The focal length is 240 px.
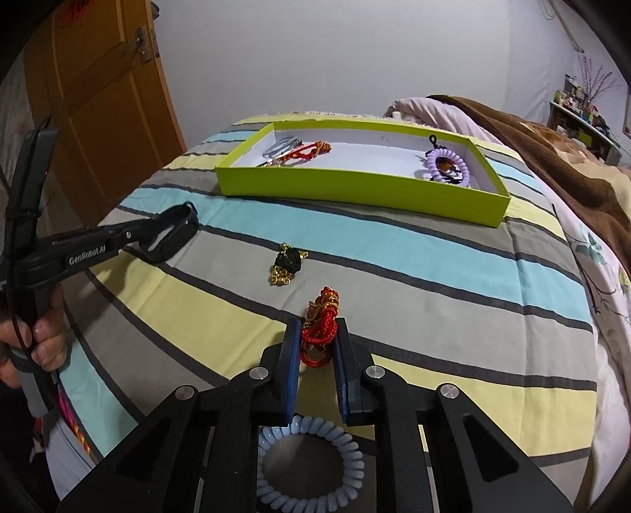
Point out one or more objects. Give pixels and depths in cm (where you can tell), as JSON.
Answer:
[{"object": "black-and-gold charm", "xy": [287, 263], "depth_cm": 15.8}, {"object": "red braided bracelet", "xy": [319, 329]}, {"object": "pale blue coil hair tie", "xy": [311, 461]}, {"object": "brown blanket", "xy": [552, 158]}]

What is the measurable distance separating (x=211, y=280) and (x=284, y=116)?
16.57 inches

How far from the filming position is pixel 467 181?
204mm

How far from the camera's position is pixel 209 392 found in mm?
67

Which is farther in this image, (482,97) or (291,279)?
(482,97)

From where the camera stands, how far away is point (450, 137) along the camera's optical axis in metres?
0.250

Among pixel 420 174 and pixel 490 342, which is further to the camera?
pixel 420 174

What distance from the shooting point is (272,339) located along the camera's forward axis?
0.437 feet

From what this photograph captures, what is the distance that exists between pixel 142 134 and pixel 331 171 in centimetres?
110.9

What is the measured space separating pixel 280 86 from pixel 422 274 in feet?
4.221

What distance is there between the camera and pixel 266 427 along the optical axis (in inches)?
3.73

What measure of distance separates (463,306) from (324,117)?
0.413 m

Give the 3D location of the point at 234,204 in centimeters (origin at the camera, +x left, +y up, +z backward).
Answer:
(7.9, 6.0, -22.7)

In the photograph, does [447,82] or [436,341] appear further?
[447,82]

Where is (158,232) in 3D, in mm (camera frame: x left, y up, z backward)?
(152, 32, -201)

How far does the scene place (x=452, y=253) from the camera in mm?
161

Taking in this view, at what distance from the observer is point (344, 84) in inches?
40.17

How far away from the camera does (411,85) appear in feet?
3.328
